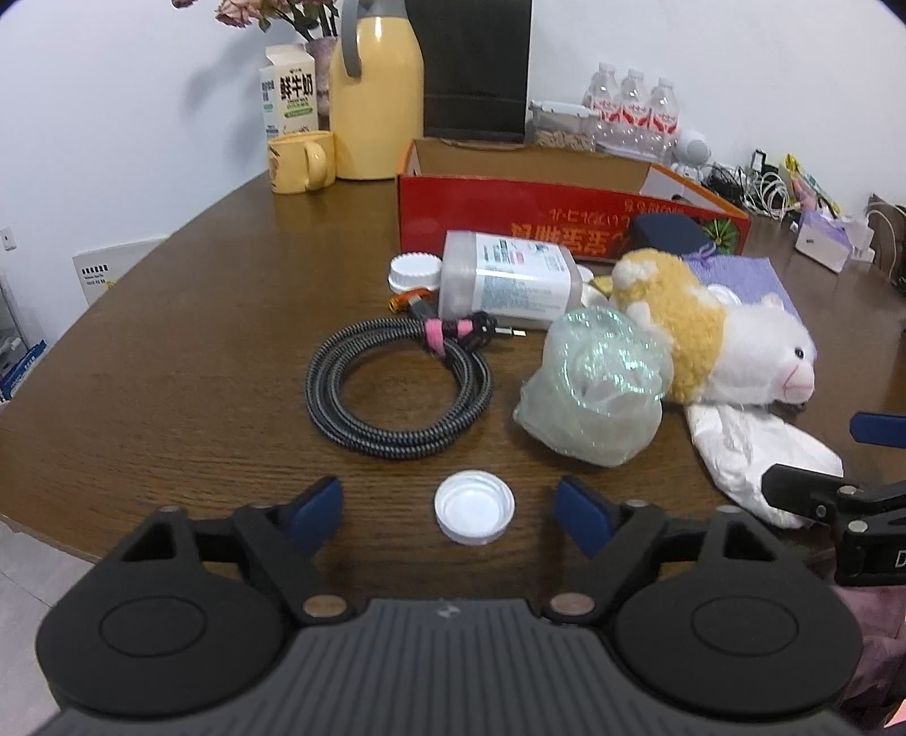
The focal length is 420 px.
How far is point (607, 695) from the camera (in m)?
0.039
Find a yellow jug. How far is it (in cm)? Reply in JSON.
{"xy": [377, 91], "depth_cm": 46.7}
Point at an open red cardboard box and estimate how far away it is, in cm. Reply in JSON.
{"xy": [567, 218], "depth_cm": 30.9}
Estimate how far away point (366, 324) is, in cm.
22.7
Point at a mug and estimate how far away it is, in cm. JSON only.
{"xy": [300, 162], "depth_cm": 47.7}
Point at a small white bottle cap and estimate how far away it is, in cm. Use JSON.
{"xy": [474, 507], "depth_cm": 15.5}
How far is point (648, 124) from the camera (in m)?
0.637
